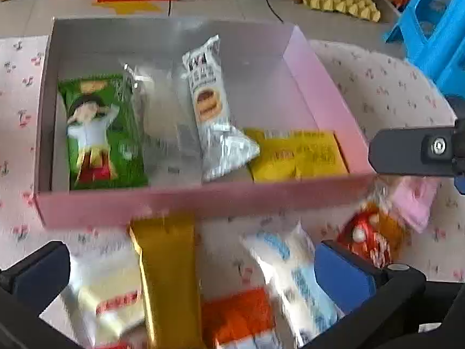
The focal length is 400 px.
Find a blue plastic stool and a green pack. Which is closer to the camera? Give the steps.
Blue plastic stool: at (457, 53), depth ~ 80.2 cm
Green pack: at (103, 143), depth ~ 25.8 cm
Compare the depths: 25.8 < 80.2
Closer to the camera: green pack
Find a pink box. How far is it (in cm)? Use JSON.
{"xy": [277, 82], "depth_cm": 40.3}
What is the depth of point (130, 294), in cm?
23.2
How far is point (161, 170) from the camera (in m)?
0.29
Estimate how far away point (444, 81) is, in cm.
85.1
